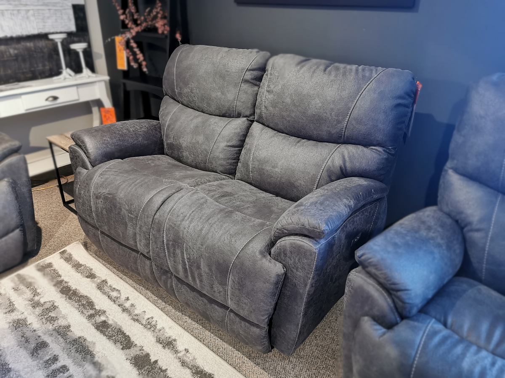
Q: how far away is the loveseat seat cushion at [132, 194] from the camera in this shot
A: About 1920 mm from the camera.
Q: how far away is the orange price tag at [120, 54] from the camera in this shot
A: About 3063 mm from the camera.
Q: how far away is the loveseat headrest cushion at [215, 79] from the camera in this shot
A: About 2225 mm from the camera.
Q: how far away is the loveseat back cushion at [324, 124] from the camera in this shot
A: About 1894 mm from the camera.
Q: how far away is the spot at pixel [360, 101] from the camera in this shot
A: About 1823 mm from the camera.
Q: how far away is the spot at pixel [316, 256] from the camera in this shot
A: About 1503 mm from the camera.
